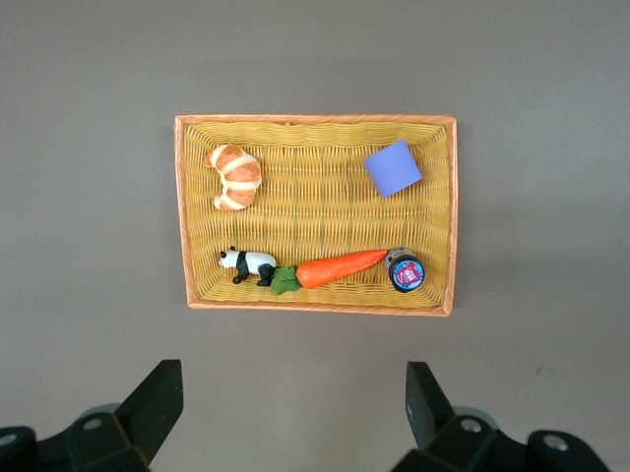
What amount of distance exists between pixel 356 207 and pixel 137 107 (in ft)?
1.253

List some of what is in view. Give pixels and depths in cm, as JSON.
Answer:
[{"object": "tray", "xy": [447, 215], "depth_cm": 53.7}]

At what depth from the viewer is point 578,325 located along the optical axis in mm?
604

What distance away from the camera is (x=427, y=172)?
566mm

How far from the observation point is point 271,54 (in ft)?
1.892

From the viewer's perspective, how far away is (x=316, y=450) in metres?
0.662

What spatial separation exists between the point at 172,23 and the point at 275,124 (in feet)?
0.780

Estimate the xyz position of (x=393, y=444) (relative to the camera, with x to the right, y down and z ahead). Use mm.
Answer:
(129, 352, 652)

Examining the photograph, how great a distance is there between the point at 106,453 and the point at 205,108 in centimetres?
58.1

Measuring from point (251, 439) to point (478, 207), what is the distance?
0.548 meters

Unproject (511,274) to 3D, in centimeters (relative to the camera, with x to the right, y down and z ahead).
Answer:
(30.5, 5.5, 59.9)

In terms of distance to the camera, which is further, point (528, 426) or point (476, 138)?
point (528, 426)

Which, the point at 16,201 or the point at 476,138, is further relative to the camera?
the point at 16,201

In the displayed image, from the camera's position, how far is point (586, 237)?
584mm

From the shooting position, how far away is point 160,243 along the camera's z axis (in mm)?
628

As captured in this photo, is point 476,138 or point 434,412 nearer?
point 434,412

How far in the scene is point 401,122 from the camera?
521mm

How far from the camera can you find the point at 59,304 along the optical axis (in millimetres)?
653
